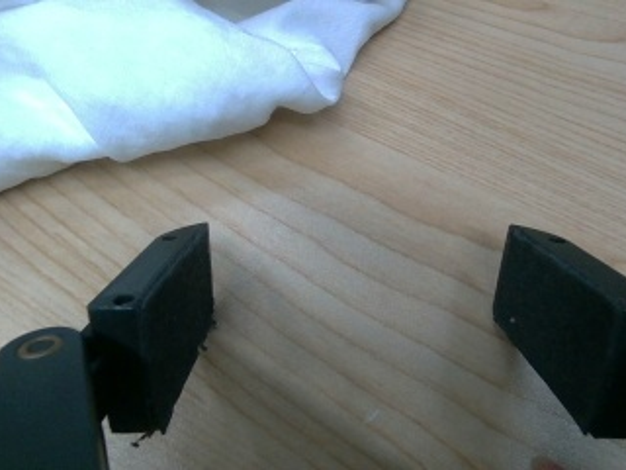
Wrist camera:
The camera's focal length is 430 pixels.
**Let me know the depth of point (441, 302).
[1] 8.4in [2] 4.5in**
[2] 4.5in

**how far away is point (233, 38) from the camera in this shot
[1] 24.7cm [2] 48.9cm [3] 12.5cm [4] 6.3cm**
[3] 12.5cm

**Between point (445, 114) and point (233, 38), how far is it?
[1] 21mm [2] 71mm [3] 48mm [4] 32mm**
[2] 71mm

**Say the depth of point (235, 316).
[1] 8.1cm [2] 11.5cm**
[2] 11.5cm

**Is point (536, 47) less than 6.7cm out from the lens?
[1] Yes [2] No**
[2] No

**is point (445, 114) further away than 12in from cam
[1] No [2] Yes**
[1] No

